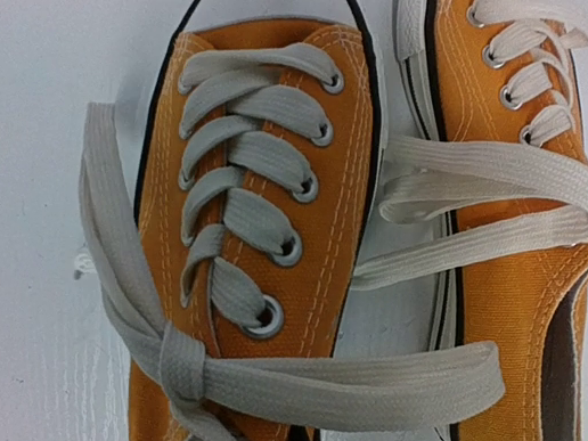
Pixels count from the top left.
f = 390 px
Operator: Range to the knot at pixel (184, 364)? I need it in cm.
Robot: 7.5 cm.
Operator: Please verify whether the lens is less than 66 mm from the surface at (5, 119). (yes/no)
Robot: No.
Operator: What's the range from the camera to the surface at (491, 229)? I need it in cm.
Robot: 12.1 cm.
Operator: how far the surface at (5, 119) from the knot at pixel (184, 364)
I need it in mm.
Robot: 161 mm.
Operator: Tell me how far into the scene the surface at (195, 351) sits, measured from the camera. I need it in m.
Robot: 0.077 m.
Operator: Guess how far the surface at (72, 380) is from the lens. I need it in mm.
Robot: 150 mm.
